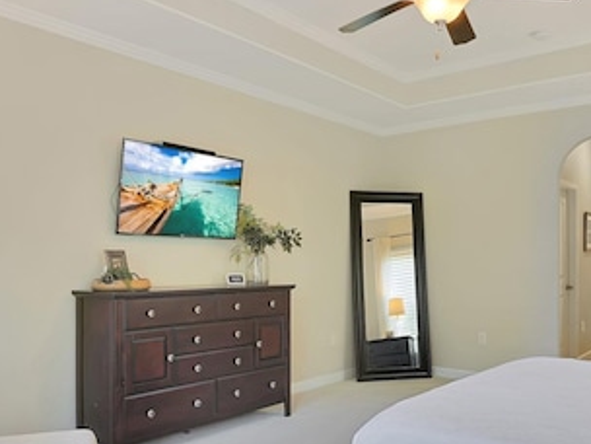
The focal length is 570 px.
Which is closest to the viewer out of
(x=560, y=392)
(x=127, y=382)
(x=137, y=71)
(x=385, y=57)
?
(x=560, y=392)

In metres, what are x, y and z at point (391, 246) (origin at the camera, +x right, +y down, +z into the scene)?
(1.01, 0.27, 6.06)

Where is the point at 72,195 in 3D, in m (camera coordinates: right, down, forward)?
(-1.43, -0.16, 3.69)

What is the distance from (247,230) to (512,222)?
264cm

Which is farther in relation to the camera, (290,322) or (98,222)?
(290,322)

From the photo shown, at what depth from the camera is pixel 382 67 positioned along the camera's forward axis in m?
5.20

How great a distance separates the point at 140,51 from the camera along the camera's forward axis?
4.09 meters

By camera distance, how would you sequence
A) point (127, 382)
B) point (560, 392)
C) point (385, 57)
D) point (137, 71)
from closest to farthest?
1. point (560, 392)
2. point (127, 382)
3. point (137, 71)
4. point (385, 57)

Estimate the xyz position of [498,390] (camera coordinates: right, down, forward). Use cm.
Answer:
(87, 73, 243)

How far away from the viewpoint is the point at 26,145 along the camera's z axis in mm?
3475

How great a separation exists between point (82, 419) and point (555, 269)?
4240mm

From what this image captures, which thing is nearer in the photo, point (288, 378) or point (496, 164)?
point (288, 378)

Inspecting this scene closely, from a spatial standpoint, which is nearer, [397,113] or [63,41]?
[63,41]

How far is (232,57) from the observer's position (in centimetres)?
425

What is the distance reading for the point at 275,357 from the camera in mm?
4387

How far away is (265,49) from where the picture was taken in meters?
4.10

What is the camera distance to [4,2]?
3.39 m

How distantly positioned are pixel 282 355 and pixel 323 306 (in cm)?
122

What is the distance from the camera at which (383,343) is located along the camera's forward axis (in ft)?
19.1

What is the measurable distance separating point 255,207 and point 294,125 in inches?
37.9

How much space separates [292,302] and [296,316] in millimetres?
136

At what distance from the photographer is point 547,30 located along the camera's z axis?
452 centimetres

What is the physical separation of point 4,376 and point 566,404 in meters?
2.97
